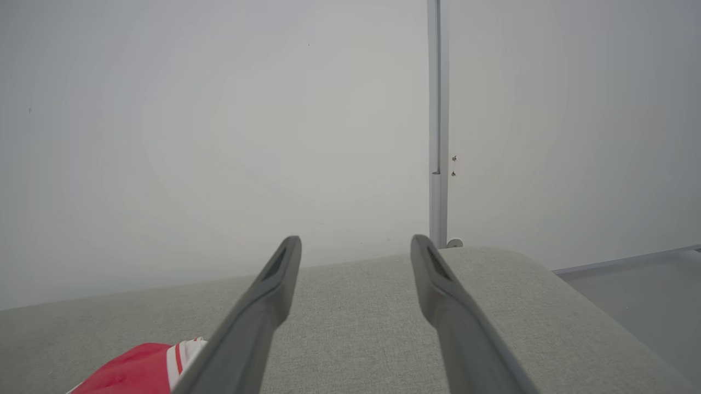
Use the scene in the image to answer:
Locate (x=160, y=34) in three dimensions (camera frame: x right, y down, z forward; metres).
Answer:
(-0.336, -0.288, 0.468)

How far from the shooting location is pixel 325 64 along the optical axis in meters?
0.521

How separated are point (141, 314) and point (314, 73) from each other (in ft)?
1.627

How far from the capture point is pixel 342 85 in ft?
1.760

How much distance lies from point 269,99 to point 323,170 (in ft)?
0.579

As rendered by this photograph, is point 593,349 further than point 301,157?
No

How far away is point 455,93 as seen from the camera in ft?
1.967

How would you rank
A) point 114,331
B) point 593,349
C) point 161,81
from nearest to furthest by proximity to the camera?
point 593,349
point 114,331
point 161,81

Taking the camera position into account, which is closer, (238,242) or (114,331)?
(114,331)

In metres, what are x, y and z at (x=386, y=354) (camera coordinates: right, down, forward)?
(0.039, 0.170, 0.288)

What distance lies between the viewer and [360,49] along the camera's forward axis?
1.712ft

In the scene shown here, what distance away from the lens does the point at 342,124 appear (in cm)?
56.0

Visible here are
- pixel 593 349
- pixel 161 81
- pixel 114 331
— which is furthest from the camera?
pixel 161 81

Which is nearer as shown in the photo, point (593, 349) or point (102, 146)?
point (593, 349)

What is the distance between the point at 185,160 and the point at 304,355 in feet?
1.453

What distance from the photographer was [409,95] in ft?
1.846

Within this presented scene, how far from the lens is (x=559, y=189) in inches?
27.98

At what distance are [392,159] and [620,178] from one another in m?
0.664

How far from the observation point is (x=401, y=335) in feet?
1.024

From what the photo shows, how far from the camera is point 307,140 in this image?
22.03 inches

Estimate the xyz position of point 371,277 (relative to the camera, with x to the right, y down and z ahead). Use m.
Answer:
(0.035, 0.129, 0.431)

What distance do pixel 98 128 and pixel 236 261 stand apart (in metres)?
0.374

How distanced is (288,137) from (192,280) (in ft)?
1.313
